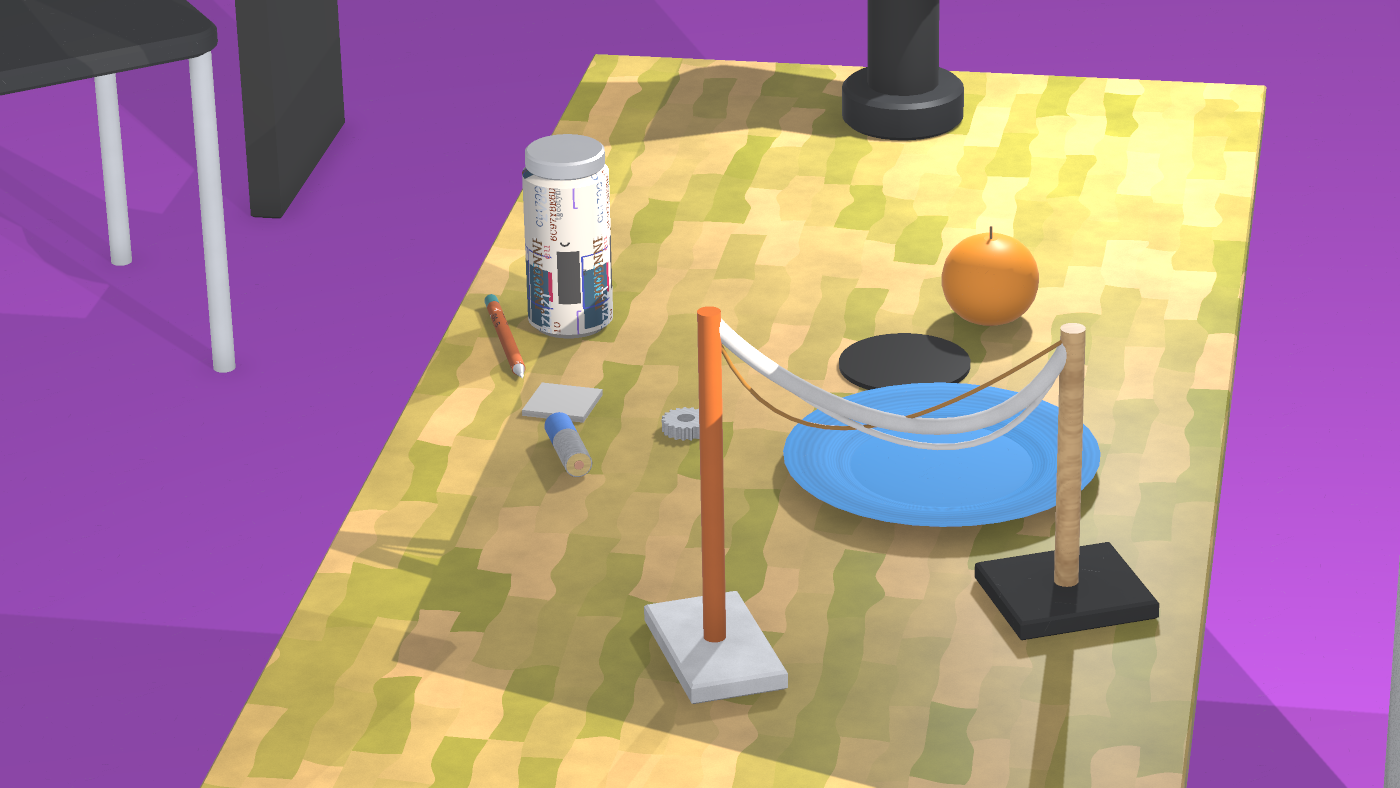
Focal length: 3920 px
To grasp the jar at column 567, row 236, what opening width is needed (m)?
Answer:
0.07
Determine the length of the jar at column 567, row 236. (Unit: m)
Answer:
0.16
